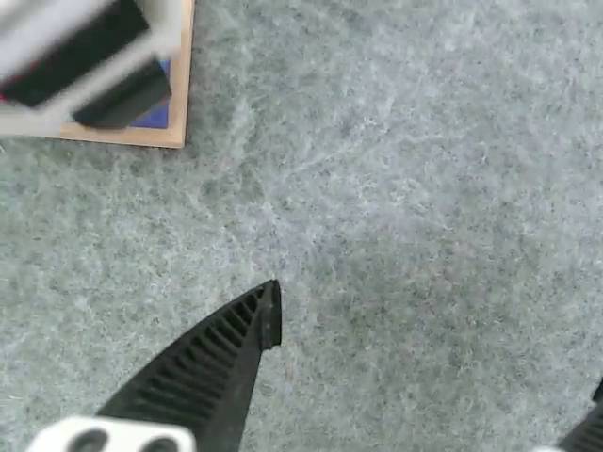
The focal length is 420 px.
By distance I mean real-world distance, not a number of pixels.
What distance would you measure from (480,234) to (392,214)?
0.046 m

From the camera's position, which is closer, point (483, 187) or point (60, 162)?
point (60, 162)

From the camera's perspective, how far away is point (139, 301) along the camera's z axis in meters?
0.179

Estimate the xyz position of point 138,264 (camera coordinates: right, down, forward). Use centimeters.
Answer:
(-7.3, 1.6, 18.1)

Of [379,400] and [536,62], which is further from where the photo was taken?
[536,62]

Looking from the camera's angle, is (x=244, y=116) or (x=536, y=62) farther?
(x=536, y=62)

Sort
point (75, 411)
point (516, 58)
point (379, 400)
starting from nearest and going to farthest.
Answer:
point (75, 411), point (379, 400), point (516, 58)

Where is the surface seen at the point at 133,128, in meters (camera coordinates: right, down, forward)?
(-0.074, -0.041, 0.178)

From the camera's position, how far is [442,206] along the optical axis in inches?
8.13

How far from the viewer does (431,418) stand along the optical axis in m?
0.197

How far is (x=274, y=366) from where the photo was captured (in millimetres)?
186

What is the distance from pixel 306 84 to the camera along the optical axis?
0.200 meters

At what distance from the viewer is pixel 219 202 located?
18.9 centimetres

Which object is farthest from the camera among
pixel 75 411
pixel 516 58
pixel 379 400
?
pixel 516 58

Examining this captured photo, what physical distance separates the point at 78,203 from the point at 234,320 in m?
0.108

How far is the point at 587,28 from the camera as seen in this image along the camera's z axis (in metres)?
0.231

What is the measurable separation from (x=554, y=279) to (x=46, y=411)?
0.237 metres

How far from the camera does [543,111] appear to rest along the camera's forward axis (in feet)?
0.724

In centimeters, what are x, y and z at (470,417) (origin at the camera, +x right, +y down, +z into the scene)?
(7.5, 9.0, 20.0)

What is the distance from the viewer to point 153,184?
0.184 m

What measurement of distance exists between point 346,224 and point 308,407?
0.083m

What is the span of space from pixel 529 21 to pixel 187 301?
0.223 metres
